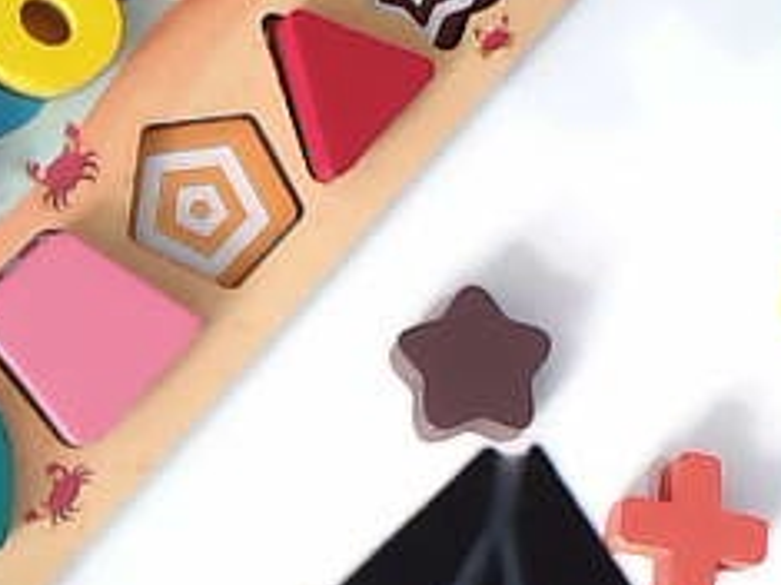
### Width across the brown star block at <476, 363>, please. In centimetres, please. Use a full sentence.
A grasp on the brown star block at <476, 363> requires a jaw opening of about 3.5 centimetres.

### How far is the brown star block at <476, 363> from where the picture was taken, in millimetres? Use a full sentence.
Looking through the camera, the brown star block at <476, 363> is about 333 millimetres away.

